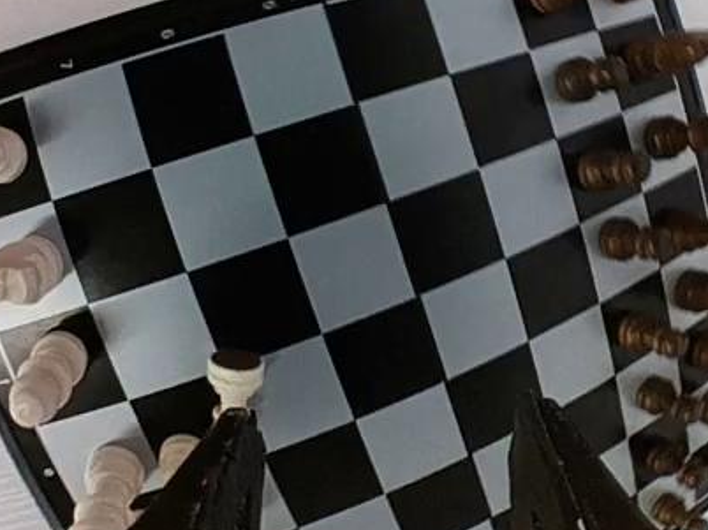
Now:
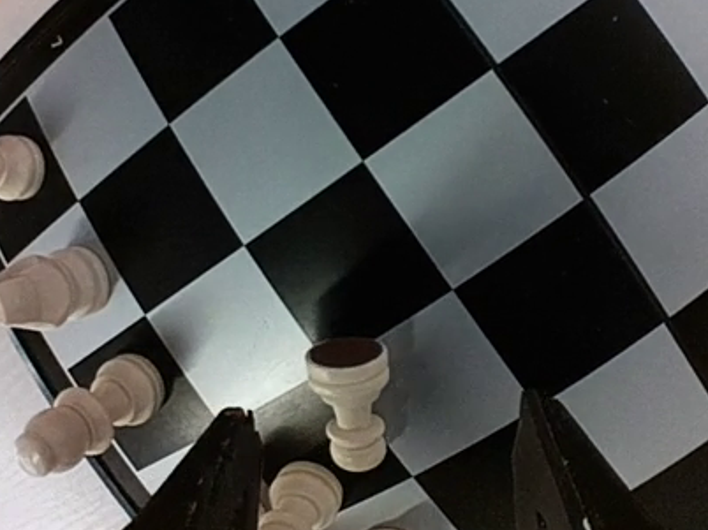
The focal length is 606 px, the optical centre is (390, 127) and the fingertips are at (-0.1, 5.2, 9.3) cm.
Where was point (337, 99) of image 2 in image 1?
[281, 191]
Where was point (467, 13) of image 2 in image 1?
[381, 163]
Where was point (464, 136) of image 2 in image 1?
[354, 240]
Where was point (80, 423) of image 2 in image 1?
[55, 386]
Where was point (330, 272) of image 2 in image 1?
[241, 304]
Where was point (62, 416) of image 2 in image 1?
[44, 378]
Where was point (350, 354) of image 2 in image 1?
[241, 362]
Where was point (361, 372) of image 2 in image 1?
[247, 376]
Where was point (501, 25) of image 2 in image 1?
[400, 178]
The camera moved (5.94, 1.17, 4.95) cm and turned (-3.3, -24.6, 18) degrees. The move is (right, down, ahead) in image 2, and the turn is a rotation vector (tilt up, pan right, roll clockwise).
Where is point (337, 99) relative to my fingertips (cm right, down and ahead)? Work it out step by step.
In image 1: (281, 191)
Lens distortion: small
Without the rotation = (281, 191) rotated by (3.3, 24.6, -18) degrees = (562, 146)
Shift in x = 562 − 337 = 225 px
Pixels from centre = 562 − 390 = 172 px
Depth = (focal length × move right − pixels from centre × move ahead) ÷ shift = (606 × 5.94 − 172 × 4.95) ÷ 225 = (3599.64 − 851.4) ÷ 225 = 2748.24 ÷ 225 = 12.2 cm
Right of the camera = (x − centre x) × depth ÷ focal length = (337 − 390) × 12.2 ÷ 606 = -1.1 cm
Down from the camera = (y − centre y) × depth ÷ focal length = (99 − 127) × 12.2 ÷ 606 = -0.6 cm
Offset = (right, down, depth) − fingertips = (-1.1, -0.6, 12.2) − (-0.1, 5.2, 9.3) = (-1.0, -5.8, 2.9) cm
Between the fingers? no
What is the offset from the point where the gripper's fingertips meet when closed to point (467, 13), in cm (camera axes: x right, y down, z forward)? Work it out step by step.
In image 1: (381, 163)
Lens distortion: small
Without the rotation = (381, 163) rotated by (3.3, 24.6, -18) degrees = (659, 87)
Shift in x = 659 − 467 = 192 px
Pixels from centre = 659 − 390 = 269 px
Depth = (focal length × move right − pixels from centre × move ahead) ÷ shift = (606 × 5.94 − 269 × 4.95) ÷ 192 = (3599.64 − 1331.55) ÷ 192 = 2268.09 ÷ 192 = 11.8 cm
Right of the camera = (x − centre x) × depth ÷ focal length = (467 − 390) × 11.8 ÷ 606 = 1.5 cm
Down from the camera = (y − centre y) × depth ÷ focal length = (13 − 127) × 11.8 ÷ 606 = -2.2 cm
Offset = (right, down, depth) − fingertips = (1.5, -2.2, 11.8) − (-0.1, 5.2, 9.3) = (1.6, -7.4, 2.5) cm
Between the fingers? no
